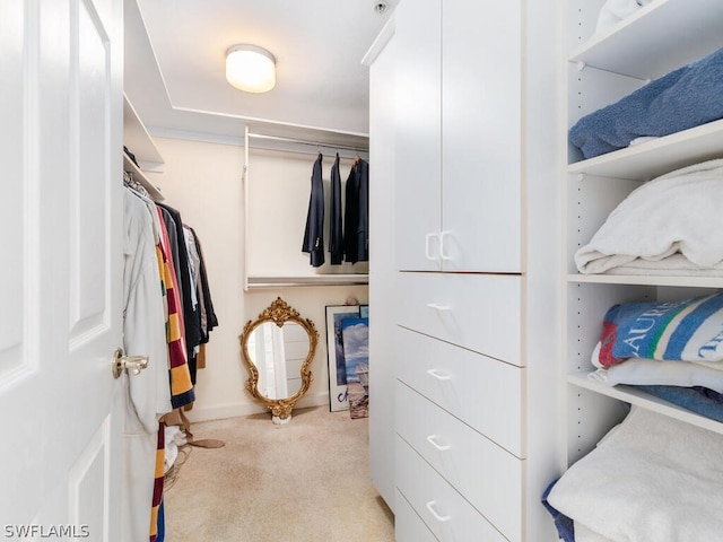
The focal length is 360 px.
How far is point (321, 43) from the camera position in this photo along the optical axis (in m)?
1.98

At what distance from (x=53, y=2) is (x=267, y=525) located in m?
1.91

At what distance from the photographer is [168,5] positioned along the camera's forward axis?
1.71 m

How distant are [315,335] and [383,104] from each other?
1.90 m

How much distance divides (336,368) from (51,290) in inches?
105

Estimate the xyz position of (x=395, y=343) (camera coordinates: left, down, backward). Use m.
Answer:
(-0.14, 0.30, -1.49)

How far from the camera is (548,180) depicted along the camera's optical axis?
34.6 inches

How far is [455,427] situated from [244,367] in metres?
2.25

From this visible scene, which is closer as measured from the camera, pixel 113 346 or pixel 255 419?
pixel 113 346

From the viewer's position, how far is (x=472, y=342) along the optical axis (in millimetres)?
999

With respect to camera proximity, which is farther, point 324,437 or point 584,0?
point 324,437

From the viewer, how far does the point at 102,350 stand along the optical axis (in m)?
0.76

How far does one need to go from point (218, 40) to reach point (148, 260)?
4.45ft

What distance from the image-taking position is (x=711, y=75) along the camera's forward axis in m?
0.62

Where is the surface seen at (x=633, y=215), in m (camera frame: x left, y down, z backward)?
(-0.58, -0.12, -0.78)

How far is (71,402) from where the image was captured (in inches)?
23.3

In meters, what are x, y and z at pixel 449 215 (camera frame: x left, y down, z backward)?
(-0.27, -0.17, -1.11)

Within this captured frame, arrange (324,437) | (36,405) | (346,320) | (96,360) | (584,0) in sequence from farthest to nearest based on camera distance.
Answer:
(346,320), (324,437), (584,0), (96,360), (36,405)

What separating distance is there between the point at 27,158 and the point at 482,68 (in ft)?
3.26

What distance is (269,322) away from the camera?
9.64 feet

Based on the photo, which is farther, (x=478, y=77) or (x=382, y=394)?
(x=382, y=394)

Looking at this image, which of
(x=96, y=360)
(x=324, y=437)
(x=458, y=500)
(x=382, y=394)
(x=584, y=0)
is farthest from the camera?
(x=324, y=437)

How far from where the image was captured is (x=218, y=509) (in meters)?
1.75
